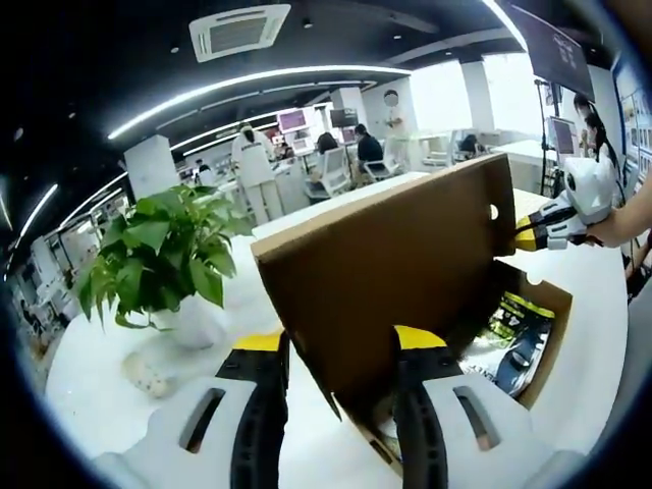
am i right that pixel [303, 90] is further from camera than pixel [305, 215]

yes

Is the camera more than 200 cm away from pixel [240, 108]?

yes

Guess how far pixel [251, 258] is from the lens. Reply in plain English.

The camera sees pixel [251, 258] at a depth of 63.9 cm.

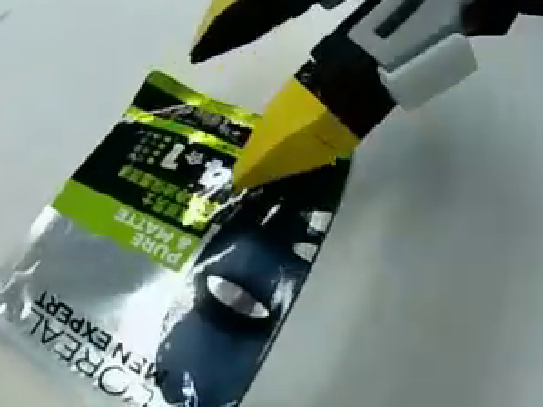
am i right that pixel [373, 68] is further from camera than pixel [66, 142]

no

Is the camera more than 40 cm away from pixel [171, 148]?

no

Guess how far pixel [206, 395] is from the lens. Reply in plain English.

The camera sees pixel [206, 395] at a depth of 12.3 cm.

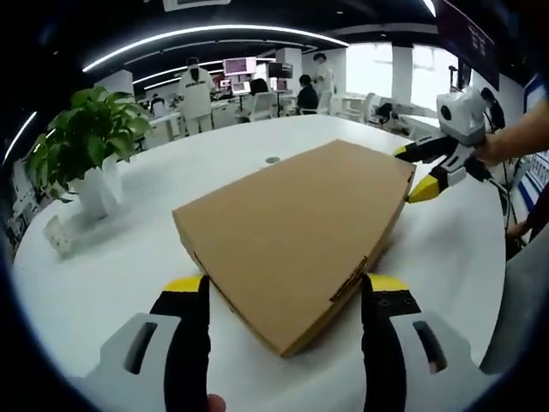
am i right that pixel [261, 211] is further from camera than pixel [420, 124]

no

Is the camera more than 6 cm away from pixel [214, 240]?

yes

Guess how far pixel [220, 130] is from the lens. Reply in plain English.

The camera sees pixel [220, 130] at a depth of 84.5 cm.

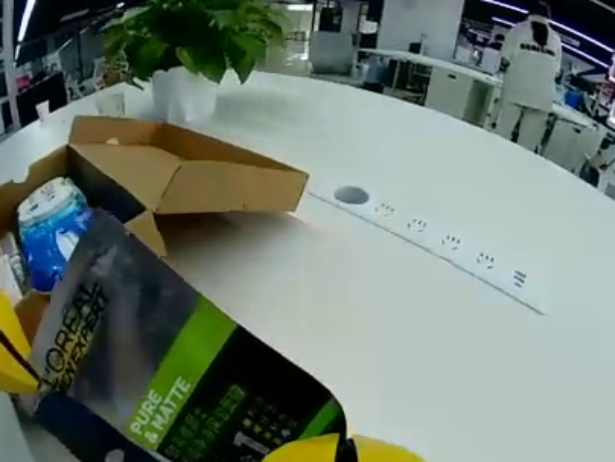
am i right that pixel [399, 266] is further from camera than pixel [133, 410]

yes

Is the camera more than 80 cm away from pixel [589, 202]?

no

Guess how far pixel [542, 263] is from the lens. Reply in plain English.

The camera sees pixel [542, 263] at a depth of 30.1 cm.

